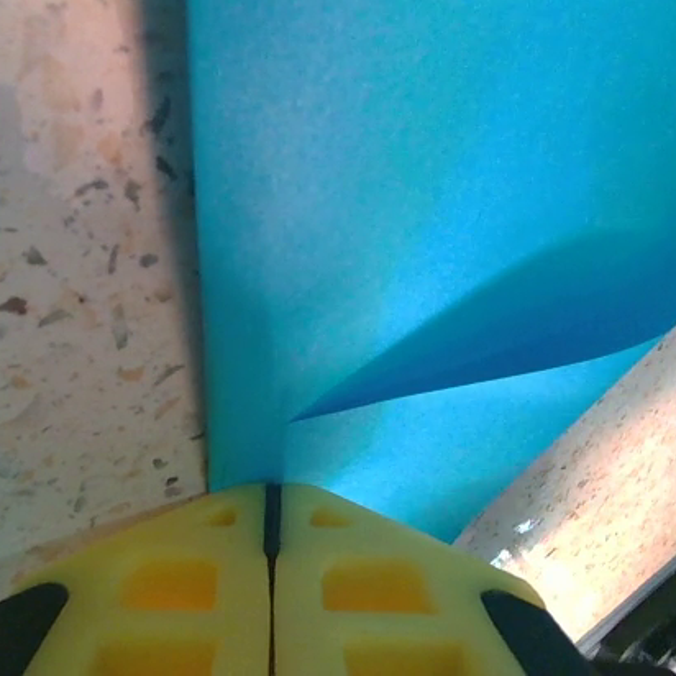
Find the gripper displacement, left-right and up-down in the camera view, that aligns it with the paper at column 429, row 133. No need to be exact.
right 2 centimetres and up 5 centimetres
Give me the depth of the paper at column 429, row 133. No need to be exact.
8 centimetres
